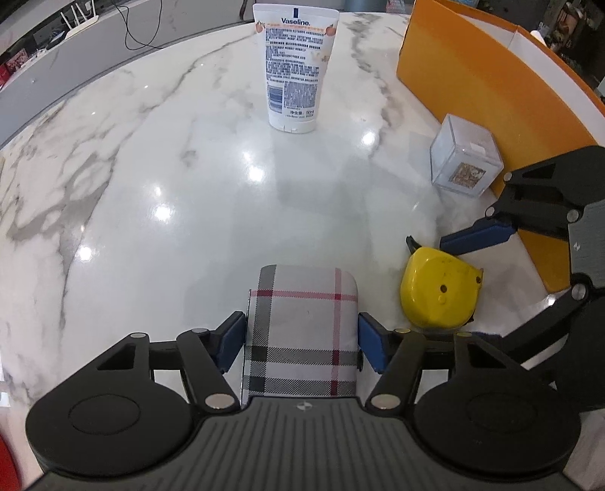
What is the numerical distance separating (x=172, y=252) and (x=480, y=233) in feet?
0.648

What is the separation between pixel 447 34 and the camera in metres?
0.173

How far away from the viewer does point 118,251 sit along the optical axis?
0.579ft

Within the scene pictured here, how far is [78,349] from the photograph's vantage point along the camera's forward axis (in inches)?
5.72

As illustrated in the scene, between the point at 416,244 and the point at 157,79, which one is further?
the point at 157,79

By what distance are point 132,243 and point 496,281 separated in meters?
0.275

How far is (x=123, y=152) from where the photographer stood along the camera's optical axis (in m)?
0.214

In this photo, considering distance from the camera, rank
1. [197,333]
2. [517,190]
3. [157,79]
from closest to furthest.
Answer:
[197,333]
[517,190]
[157,79]

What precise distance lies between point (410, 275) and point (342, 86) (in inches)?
8.36

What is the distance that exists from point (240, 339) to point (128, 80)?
0.362 meters

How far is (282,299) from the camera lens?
14.5cm

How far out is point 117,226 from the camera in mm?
184

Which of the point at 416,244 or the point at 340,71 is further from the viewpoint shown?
the point at 340,71

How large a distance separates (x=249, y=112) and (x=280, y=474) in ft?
0.861

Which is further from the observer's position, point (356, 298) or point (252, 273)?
point (252, 273)

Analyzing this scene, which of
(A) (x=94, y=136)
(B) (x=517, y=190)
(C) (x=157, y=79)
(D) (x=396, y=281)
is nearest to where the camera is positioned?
(B) (x=517, y=190)

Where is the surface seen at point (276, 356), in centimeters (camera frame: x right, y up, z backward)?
(-1.3, -5.3, -13.5)

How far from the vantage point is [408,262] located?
16.9 centimetres

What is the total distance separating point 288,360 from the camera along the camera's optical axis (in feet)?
0.440

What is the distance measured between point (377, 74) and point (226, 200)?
23.5cm

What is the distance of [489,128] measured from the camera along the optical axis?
0.186 m

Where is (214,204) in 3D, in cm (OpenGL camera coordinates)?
(-6.4, 3.4, -19.4)

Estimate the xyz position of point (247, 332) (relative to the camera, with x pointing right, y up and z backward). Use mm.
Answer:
(-29, -42, -142)
